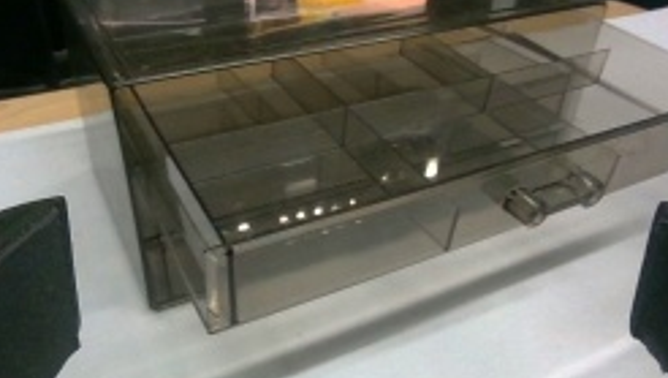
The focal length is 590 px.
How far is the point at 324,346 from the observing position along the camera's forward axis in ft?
0.776

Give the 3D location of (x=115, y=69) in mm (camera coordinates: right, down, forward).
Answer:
(-76, -42, 202)

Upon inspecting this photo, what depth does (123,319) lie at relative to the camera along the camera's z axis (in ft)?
0.793

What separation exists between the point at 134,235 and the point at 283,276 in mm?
101

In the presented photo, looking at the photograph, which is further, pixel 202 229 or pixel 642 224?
pixel 642 224

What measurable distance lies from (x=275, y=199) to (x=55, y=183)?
0.506 ft

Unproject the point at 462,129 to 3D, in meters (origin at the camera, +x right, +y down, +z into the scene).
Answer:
(0.059, -0.027, 0.276)

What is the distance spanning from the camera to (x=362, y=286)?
10.48 inches

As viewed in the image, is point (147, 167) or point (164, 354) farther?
point (164, 354)

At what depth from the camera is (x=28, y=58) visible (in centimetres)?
155.7

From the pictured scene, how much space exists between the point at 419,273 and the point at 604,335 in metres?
0.080

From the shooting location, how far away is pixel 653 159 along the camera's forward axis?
225 millimetres

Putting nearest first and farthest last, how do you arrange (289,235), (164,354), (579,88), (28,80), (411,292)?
(289,235)
(164,354)
(411,292)
(579,88)
(28,80)

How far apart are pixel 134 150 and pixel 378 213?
9.6cm

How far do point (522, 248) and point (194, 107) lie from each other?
0.176m

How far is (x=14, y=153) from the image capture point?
13.63 inches

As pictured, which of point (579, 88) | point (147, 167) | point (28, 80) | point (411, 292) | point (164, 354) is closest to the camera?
point (147, 167)

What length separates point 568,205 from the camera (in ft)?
0.629

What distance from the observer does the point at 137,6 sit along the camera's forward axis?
26.9 centimetres

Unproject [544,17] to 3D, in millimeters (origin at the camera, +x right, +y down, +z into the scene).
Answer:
(96, -78, 277)

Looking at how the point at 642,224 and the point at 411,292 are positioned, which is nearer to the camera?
the point at 411,292

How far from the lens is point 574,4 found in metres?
0.285

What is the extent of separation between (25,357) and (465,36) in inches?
8.90
